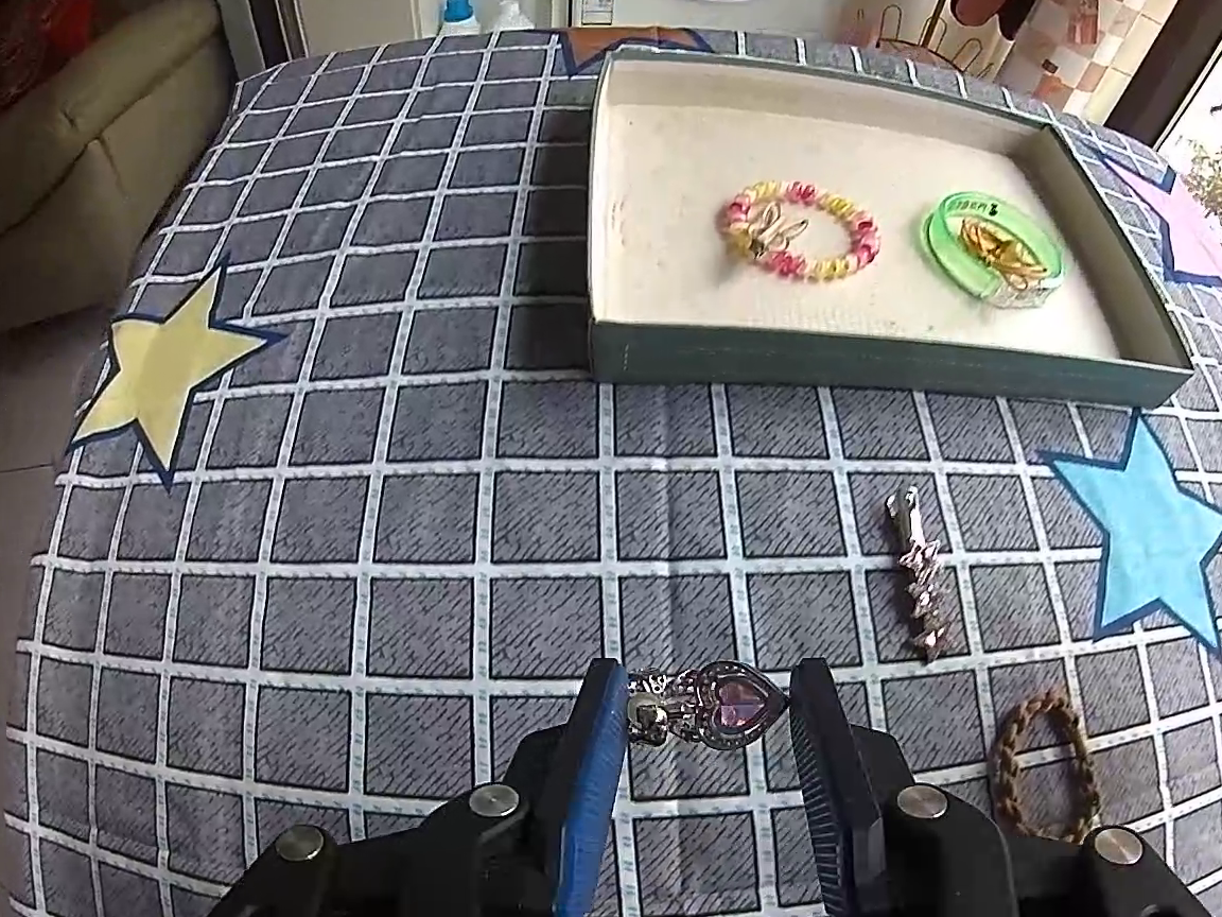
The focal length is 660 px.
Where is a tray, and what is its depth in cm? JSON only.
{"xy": [693, 125], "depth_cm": 32.2}
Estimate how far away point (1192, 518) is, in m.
0.263
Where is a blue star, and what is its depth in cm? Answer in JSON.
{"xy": [1158, 528], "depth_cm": 25.7}
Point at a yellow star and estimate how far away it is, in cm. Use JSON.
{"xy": [162, 360], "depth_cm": 22.4}
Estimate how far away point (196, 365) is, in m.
0.226
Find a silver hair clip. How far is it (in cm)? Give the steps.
Location: (722, 705)
Edges: (704, 744), (710, 663)
Size in the image = sqrt((710 - 704)^2 + (744 - 663)^2) = 81 px
Physical size ≈ 1.6 cm
Distance from the camera = focal length * physical size / size in the image = 660 * 1.6 / 81 = 13.0 cm
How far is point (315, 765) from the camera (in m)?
0.173
